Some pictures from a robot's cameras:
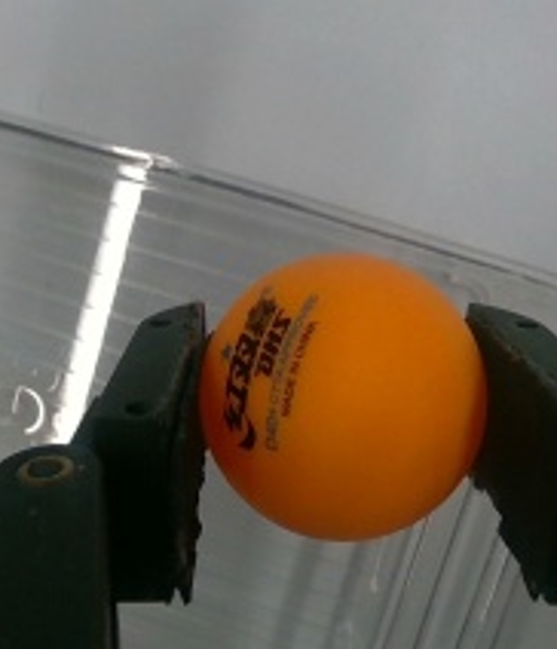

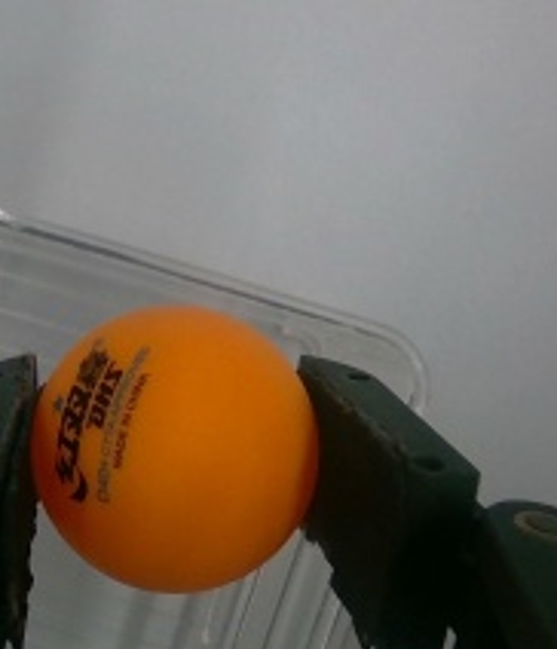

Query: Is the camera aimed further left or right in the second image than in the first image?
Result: Right.
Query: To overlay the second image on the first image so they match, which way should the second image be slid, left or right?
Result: Right.
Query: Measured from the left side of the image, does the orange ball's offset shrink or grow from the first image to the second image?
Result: Shrink.
